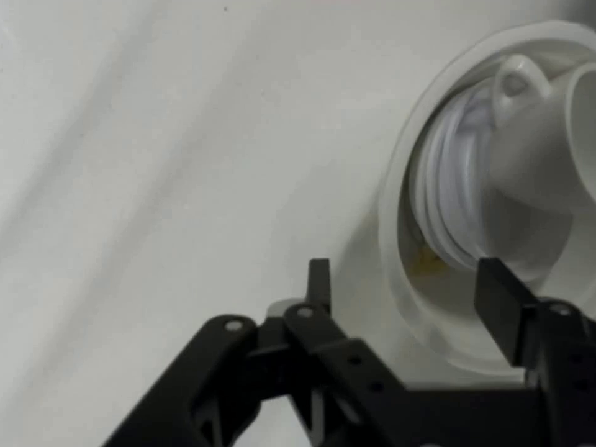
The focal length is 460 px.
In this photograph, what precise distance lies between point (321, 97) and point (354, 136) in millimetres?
24

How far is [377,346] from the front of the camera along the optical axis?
0.239 meters

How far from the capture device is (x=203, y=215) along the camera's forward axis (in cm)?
20.0

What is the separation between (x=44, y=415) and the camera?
196 mm

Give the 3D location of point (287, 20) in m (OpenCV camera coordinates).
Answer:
(-0.004, -0.087, 0.195)

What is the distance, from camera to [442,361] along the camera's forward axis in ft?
0.827

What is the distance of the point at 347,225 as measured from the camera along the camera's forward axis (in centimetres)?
22.1

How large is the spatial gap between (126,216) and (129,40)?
69 millimetres

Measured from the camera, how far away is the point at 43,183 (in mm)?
179

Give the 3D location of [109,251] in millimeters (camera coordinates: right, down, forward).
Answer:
(-77, 11, 191)

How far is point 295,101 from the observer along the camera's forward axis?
0.665ft

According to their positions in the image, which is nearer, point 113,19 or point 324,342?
point 324,342

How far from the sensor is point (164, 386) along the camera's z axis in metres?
0.096

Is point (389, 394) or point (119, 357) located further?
point (119, 357)

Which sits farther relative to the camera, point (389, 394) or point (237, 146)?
point (237, 146)

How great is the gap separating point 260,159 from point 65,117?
0.076m

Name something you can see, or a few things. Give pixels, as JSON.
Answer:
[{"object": "white bowl", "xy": [391, 224]}]

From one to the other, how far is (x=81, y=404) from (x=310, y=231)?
123 mm
